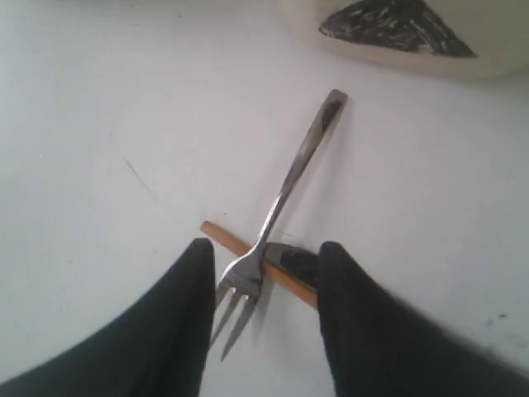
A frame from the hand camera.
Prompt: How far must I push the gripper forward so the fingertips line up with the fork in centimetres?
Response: 10 centimeters forward.

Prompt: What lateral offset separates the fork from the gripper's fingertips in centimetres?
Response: 1 centimeter left to line up with the fork.

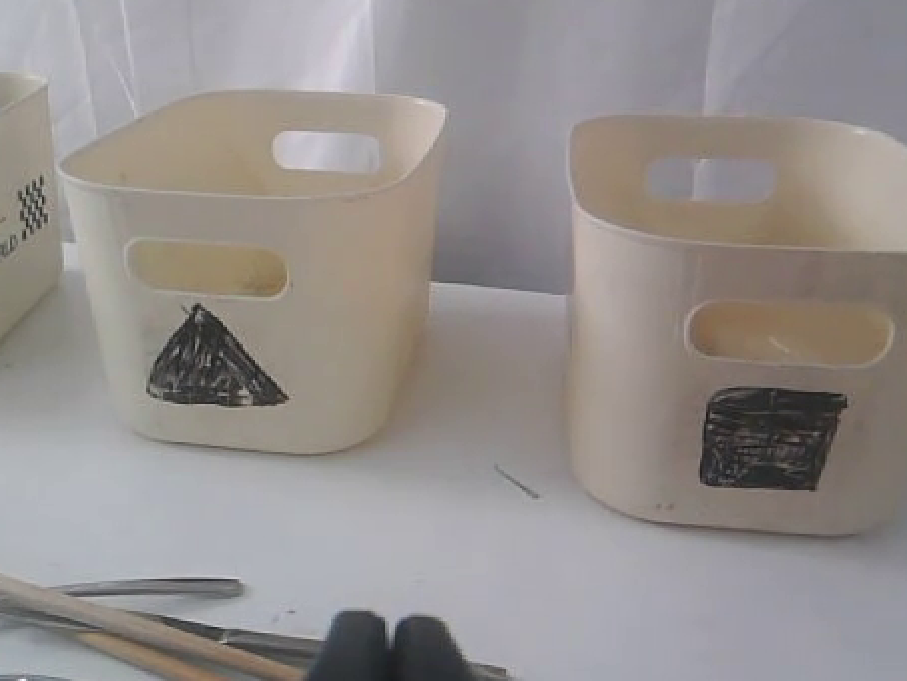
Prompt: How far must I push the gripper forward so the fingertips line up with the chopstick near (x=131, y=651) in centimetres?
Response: 23 centimeters forward.

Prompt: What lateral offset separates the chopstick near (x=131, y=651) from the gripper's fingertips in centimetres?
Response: 10 centimeters left to line up with the chopstick near (x=131, y=651).

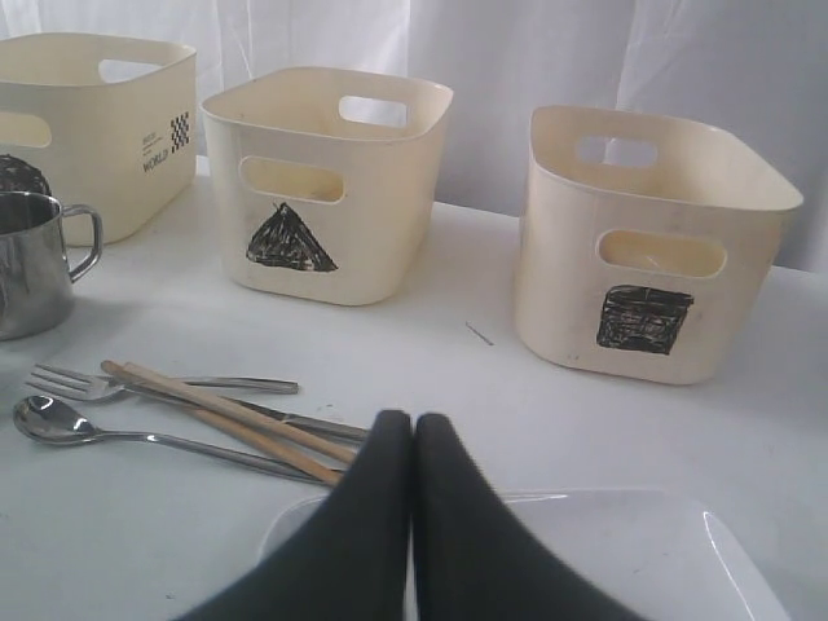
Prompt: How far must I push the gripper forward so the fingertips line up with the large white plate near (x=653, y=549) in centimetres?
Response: 16 centimeters forward.

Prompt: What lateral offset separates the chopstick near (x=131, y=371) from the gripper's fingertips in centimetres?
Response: 18 centimeters left to line up with the chopstick near (x=131, y=371).

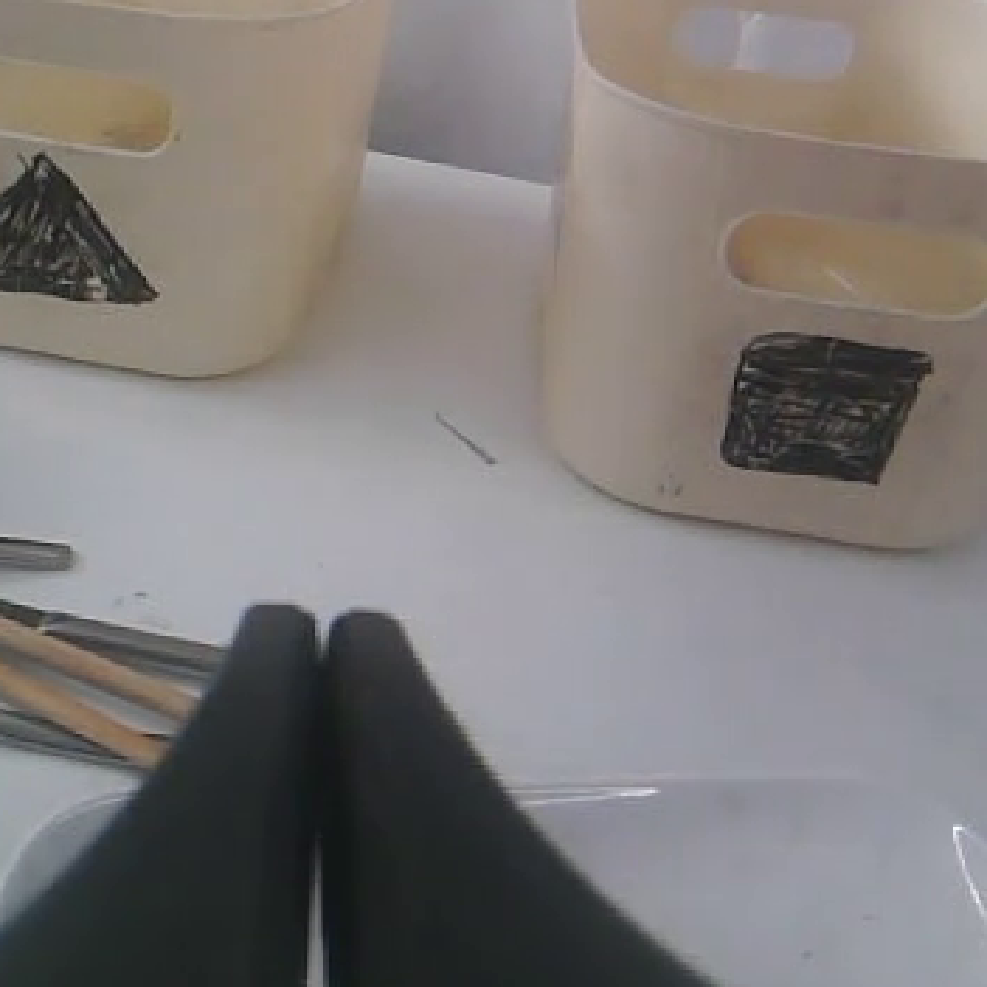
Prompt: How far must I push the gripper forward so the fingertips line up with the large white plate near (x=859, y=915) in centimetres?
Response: 16 centimeters forward.

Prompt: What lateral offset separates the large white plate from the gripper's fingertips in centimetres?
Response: 13 centimeters right to line up with the large white plate.

